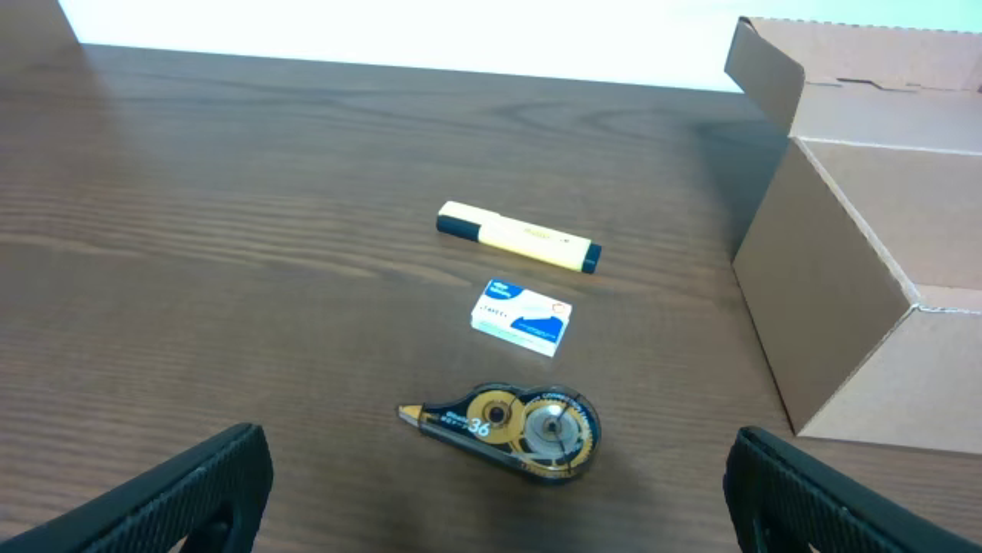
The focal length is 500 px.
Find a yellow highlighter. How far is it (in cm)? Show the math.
Position in the image: (568, 251)
Opposite edges: (438, 213), (597, 259)
Apparent size = sqrt((597 - 438)**2 + (259 - 213)**2) = 166 px
Physical size ~ 11.6 cm
Distance = focal length * physical size / apparent size = 500 * 11.6 / 166 = 34.9 cm
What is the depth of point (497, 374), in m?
0.28
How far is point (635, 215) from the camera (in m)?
0.39
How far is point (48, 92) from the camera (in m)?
0.50
